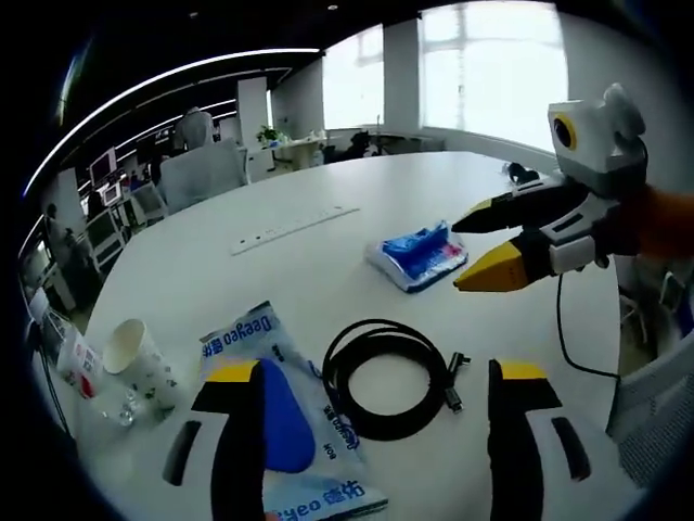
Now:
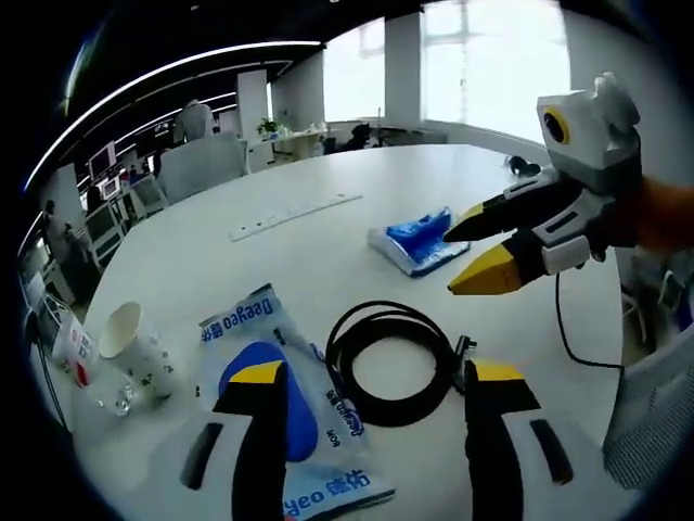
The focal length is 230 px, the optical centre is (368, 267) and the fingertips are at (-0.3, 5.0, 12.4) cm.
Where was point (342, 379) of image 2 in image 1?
[338, 396]
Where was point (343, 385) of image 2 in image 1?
[339, 401]
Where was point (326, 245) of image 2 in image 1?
[324, 261]
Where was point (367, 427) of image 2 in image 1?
[362, 440]
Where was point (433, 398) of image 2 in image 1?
[426, 414]
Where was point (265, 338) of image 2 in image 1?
[264, 354]
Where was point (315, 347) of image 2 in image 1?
[312, 364]
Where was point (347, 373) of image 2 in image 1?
[343, 390]
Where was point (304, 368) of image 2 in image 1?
[302, 384]
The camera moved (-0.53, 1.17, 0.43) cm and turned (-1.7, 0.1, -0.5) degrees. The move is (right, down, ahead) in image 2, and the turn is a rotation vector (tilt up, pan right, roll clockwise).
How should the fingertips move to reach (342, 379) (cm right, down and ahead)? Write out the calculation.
Same point in image 1: (338, 396)
Lens distortion: too large to triangulate
Estimated depth ≈ 16.4 cm
Right of the camera ≈ -2.0 cm
Down from the camera ≈ 8.8 cm
Offset = (right, down, depth) - fingertips = (-2.0, 8.8, 16.4) - (-0.3, 5.0, 12.4) = (-1.7, 3.8, 4.0) cm
If I closed now, would that point be between the fingertips? no
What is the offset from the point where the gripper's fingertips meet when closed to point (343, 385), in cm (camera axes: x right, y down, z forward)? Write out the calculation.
Same point in image 1: (339, 401)
Lens distortion: too large to triangulate
Estimated depth ≈ 15.9 cm
Right of the camera ≈ -1.9 cm
Down from the camera ≈ 9.1 cm
Offset = (right, down, depth) - fingertips = (-1.9, 9.1, 15.9) - (-0.3, 5.0, 12.4) = (-1.6, 4.1, 3.5) cm
If I closed now, would that point be between the fingertips? no
